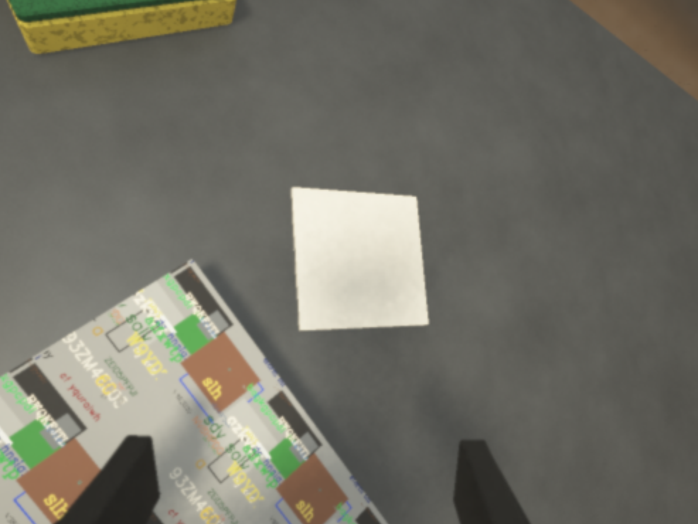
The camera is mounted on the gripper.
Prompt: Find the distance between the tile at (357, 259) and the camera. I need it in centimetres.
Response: Approximately 25.9 cm

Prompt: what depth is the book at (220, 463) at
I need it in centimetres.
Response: Approximately 18.1 cm

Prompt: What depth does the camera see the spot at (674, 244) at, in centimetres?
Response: Approximately 37.5 cm

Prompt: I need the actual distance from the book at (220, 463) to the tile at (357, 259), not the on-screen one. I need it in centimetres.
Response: Approximately 12.8 cm

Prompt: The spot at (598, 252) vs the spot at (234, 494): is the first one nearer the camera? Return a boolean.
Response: False

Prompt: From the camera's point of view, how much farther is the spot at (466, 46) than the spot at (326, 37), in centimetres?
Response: Approximately 4.4 cm

